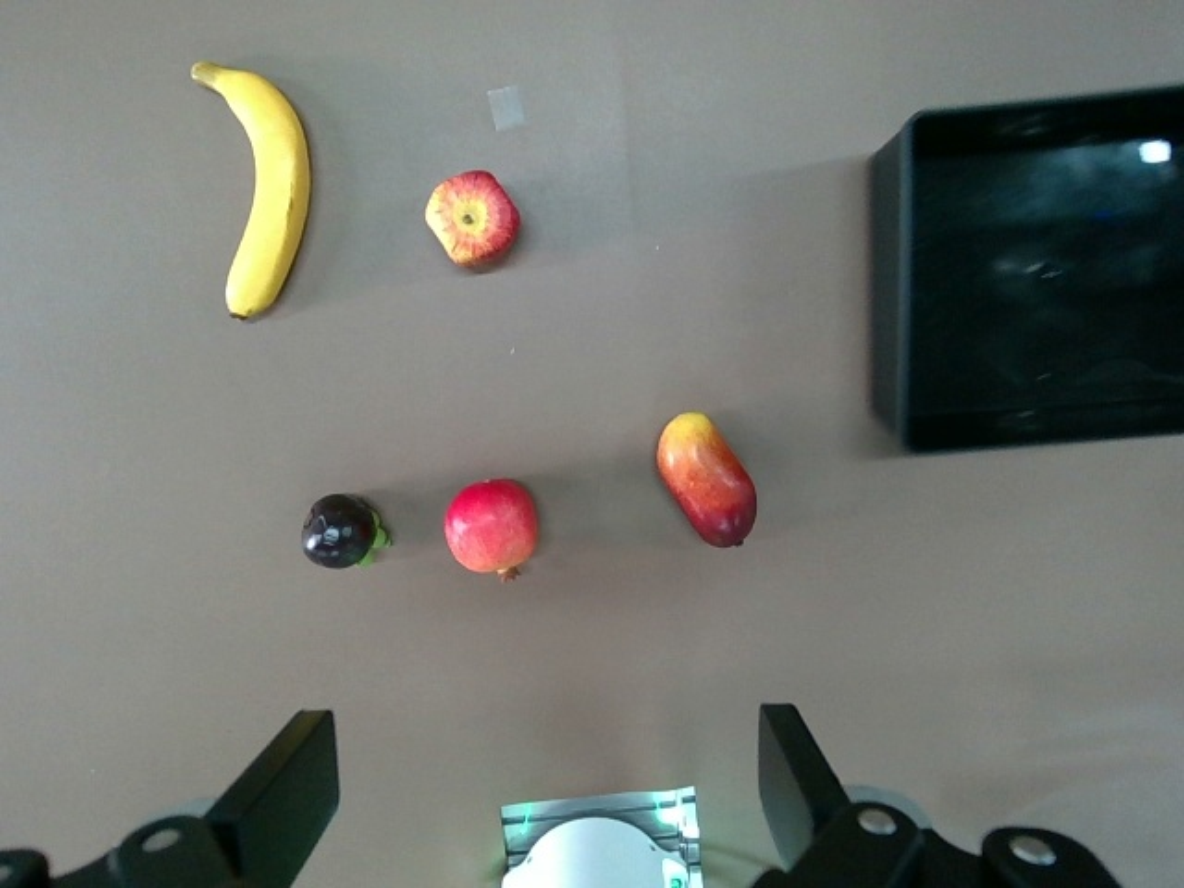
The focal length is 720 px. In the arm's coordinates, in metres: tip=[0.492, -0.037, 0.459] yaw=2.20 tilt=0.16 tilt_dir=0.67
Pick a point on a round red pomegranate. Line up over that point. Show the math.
Round red pomegranate: at (491, 518)
Spot straight below the gripper: (581, 390)
Error right in the picture ≈ -0.073 m
Error up in the picture ≈ -0.090 m
Picture right, in the arm's axes = (cos(yaw), sin(yaw)) = (cos(2.20), sin(2.20)) = (-0.589, 0.808)
Picture up, in the arm's axes = (-sin(yaw), cos(yaw)) = (-0.808, -0.589)
Move = error right · picture right + error up · picture up = -0.073 · (-0.589, 0.808) + (-0.090) · (-0.808, -0.589) = (0.116, -0.006) m
New position = tip + move = (0.492, -0.037) + (0.116, -0.006) = (0.608, -0.043) m
Distance to move = √(0.116² + (-0.006)²) = 0.116 m
Lined up before the move (within 0.02 m)? 0.116 ≥ 0.02, so no
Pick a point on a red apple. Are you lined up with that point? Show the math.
Red apple: at (470, 213)
Spot straight below the gripper: (581, 390)
Error right in the picture ≈ -0.076 m
Error up in the picture ≈ 0.142 m
Picture right, in the arm's axes = (cos(yaw), sin(yaw)) = (cos(2.20), sin(2.20)) = (-0.589, 0.808)
Picture up, in the arm's axes = (-sin(yaw), cos(yaw)) = (-0.808, -0.589)
Move = error right · picture right + error up · picture up = -0.076 · (-0.589, 0.808) + 0.142 · (-0.808, -0.589) = (-0.070, -0.145) m
New position = tip + move = (0.492, -0.037) + (-0.070, -0.145) = (0.422, -0.182) m
Distance to move = √((-0.070)² + (-0.145)²) = 0.161 m
Lined up (within 0.02 m)? 0.161 ≥ 0.02, so no
